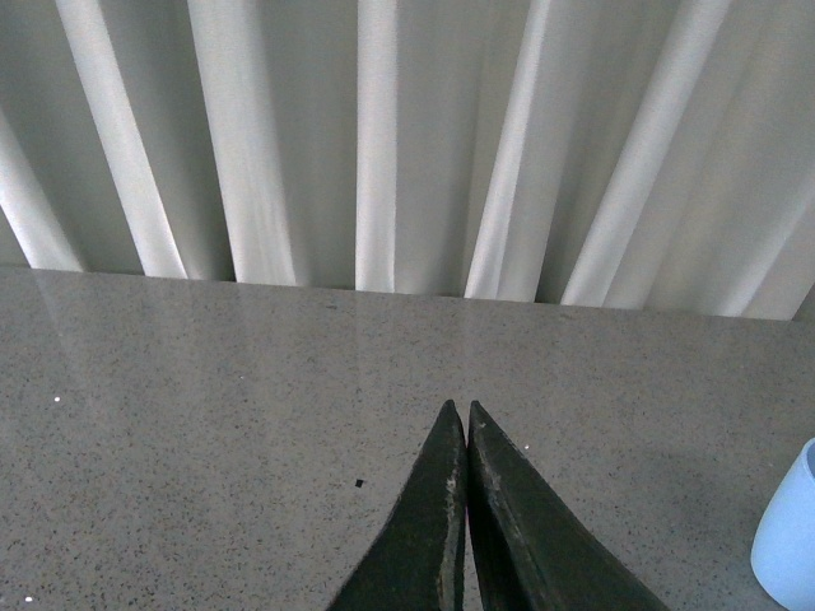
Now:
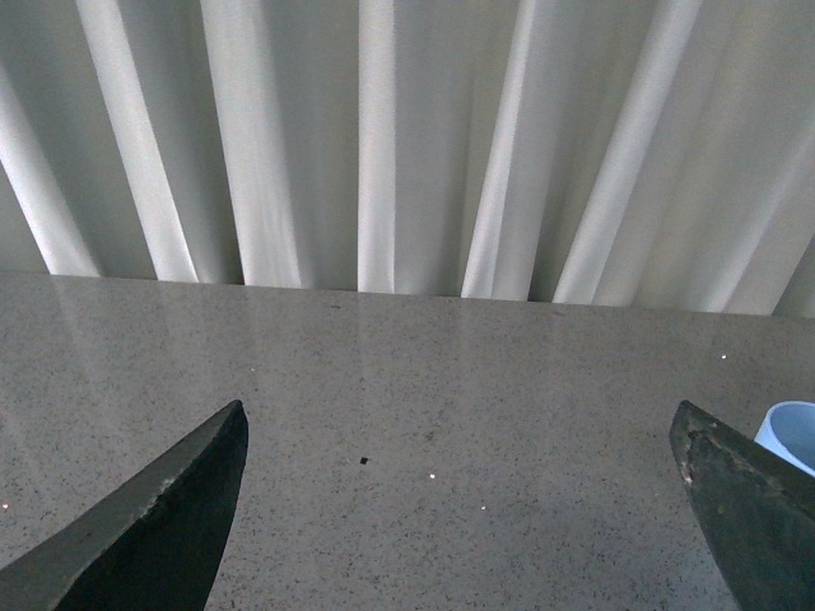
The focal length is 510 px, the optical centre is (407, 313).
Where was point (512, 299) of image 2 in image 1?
[519, 300]
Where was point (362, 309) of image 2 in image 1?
[360, 310]
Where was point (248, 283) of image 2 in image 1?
[240, 280]
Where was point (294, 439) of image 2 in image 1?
[285, 458]
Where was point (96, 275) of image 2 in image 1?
[78, 270]
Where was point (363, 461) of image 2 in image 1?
[358, 483]
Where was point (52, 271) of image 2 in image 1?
[33, 265]
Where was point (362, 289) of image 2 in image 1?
[360, 288]
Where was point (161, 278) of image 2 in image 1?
[148, 273]
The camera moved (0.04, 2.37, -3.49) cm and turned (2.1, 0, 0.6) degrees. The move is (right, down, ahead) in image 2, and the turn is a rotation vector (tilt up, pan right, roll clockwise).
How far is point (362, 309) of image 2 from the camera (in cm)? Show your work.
In image 1: (360, 310)
Lens distortion: small
Without the rotation = (360, 310) rotated by (-2.1, 0, -0.6) degrees = (360, 329)
Shift in y = 329 - 309 = 20 px
Pixels from centre = 329 - 313 = 16 px
Depth = (focal length × move down - pixels from centre × move ahead) / shift = (510 × 2.37 - 16 × (-3.49)) / 20 = (1208.7 - (-55.84)) / 20 = 1264.54 / 20 = 63.2 cm
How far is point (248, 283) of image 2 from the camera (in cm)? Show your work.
In image 1: (240, 280)
Lens distortion: small
Without the rotation = (240, 280) rotated by (-2.1, 0, -0.6) degrees = (240, 300)
Shift in y = 300 - 283 = 17 px
Pixels from centre = 300 - 313 = -13 px
Depth = (focal length × move down - pixels from centre × move ahead) / shift = (510 × 2.37 - (-13) × (-3.49)) / 17 = (1208.7 - 45.37) / 17 = 1163.33 / 17 = 68.4 cm
